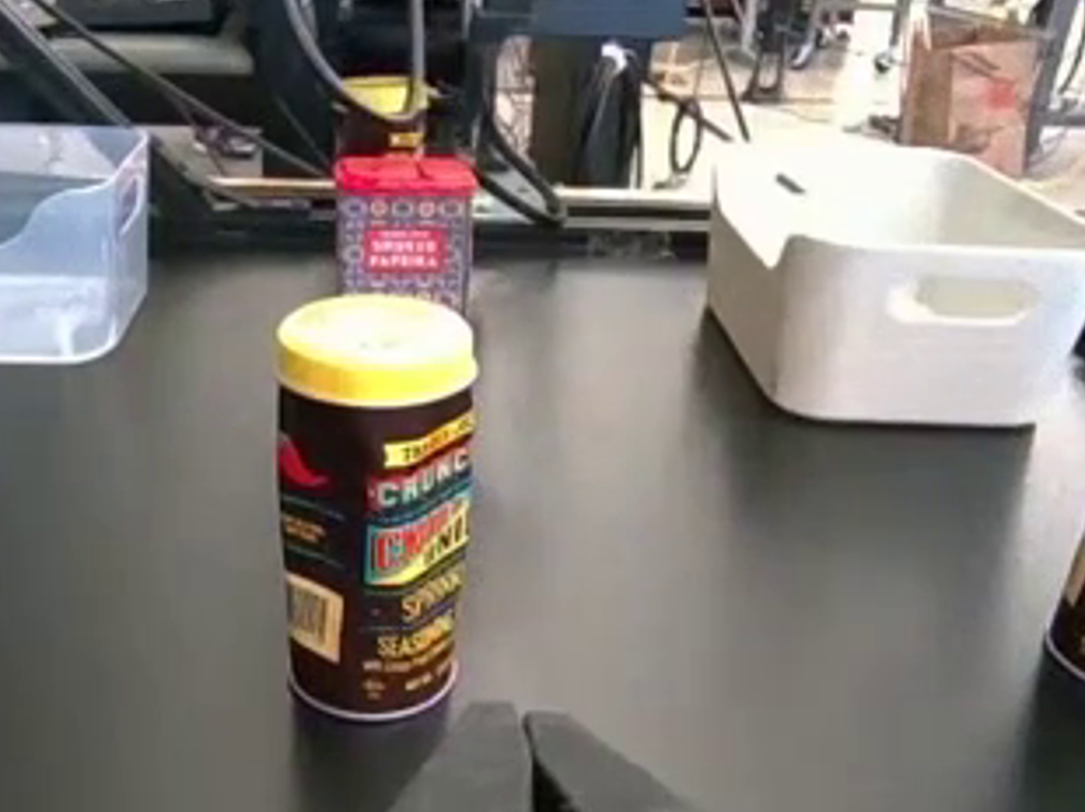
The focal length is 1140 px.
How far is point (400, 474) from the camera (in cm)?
28.6
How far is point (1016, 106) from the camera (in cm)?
361.1
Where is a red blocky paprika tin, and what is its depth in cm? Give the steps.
Position in the image: (404, 190)
Endpoints: (337, 232), (470, 232)
Apparent size = 470 - 337 = 133 px
Physical size: about 6.5 cm
Distance = focal length * physical size / apparent size = 1140 * 6.5 / 133 = 55.7 cm
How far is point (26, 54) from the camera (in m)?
0.68
